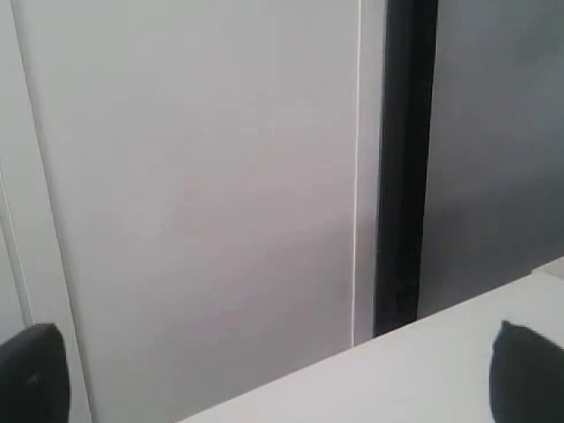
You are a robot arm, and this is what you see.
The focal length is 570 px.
Looking at this photo, is pixel 160,125 or pixel 494,240 farther from where the picture was taken? Pixel 494,240.
Need depth of pixel 312,145 from the camera. 100.4 cm.
Between pixel 442,363 and pixel 427,112, which is further from where the shot was taken? Pixel 427,112.
Please report the distance between the lens and pixel 74,39. 76.2 cm.
Depth reading at pixel 220,28? 85.7 cm.
